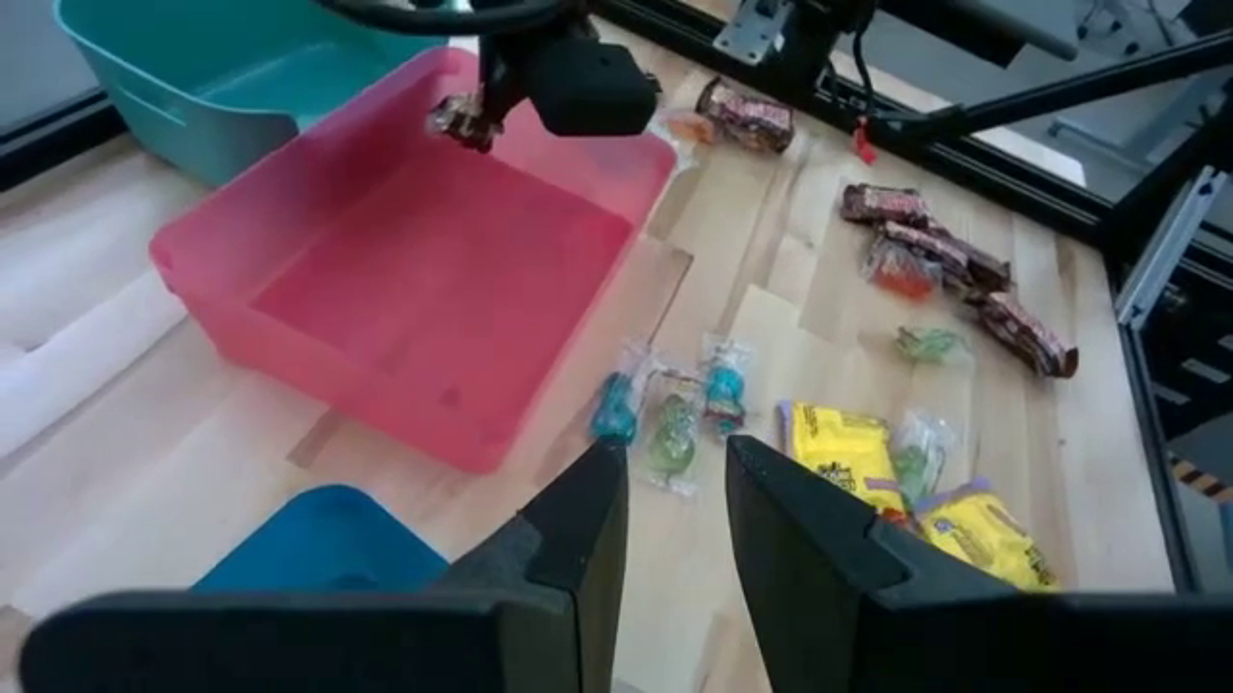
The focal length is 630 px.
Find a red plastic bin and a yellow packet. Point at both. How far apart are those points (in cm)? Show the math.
Red plastic bin: at (388, 270), depth: about 38.0 cm
Yellow packet: at (837, 439), depth: about 37.0 cm
Offset across the image: about 28.9 cm
Depth offset = 38.0 - 37.0 = 1.0 cm
Distance = sqrt(offset across the image^2 + depth offset^2) = sqrt(28.9^2 + 1.0^2) = 28.9 cm
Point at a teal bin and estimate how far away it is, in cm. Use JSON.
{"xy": [224, 74], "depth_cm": 43.3}
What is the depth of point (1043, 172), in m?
0.651
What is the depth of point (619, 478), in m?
0.086
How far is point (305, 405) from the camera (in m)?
0.316
